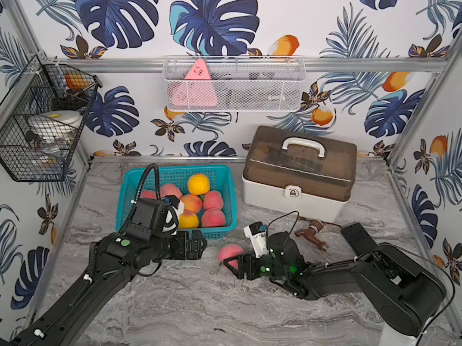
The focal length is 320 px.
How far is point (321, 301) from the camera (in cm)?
89.6
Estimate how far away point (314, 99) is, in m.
1.071
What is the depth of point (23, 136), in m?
0.827
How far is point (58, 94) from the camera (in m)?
1.006
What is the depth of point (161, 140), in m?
1.224
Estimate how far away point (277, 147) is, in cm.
98.2
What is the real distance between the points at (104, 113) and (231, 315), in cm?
79.1
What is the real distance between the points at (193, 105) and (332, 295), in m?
0.667
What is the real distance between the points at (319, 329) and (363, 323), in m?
0.121
